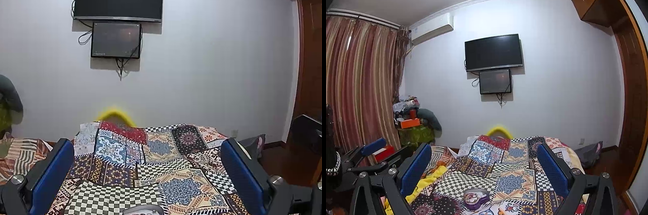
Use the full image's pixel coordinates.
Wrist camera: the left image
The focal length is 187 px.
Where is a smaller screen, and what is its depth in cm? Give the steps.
Location: (116, 40)
Opposite edges: (92, 39), (139, 41)
Span in the image = sqrt((139 - 92)^2 + (41 - 39)^2) = 47 px
True span: about 38.1 cm
Depth = focal length * true span / span in the image = 187 * 38.1 / 47 = 151.6 cm
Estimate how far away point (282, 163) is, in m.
1.508
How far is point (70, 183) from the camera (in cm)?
52.6
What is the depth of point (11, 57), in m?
1.384
